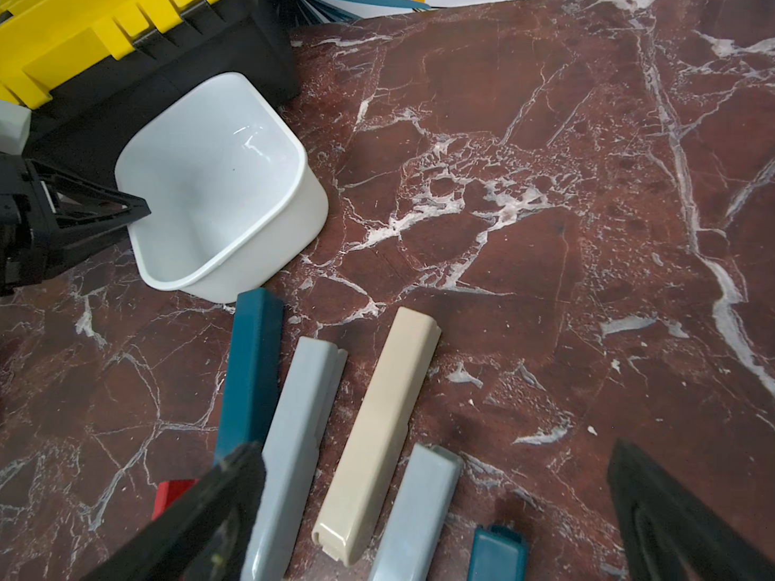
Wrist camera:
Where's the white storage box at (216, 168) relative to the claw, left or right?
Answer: Looks like left.
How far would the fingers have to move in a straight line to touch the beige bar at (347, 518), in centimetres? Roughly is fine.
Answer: About 15 centimetres from the beige bar at (347, 518).
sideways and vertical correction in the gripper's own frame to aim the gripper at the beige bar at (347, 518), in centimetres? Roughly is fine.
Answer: Move the gripper 5 centimetres to the left and 13 centimetres down.
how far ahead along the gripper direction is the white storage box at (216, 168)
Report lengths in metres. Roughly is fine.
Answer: The white storage box at (216, 168): 0.35 metres.
